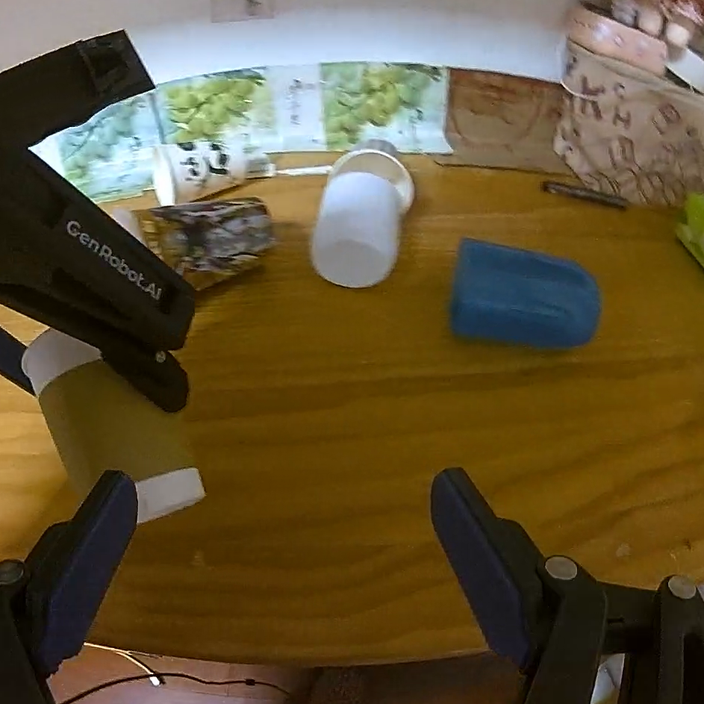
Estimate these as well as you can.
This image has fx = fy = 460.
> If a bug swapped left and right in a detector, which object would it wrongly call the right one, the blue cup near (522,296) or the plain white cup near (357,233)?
The plain white cup
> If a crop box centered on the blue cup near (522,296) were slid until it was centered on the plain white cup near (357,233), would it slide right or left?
Left
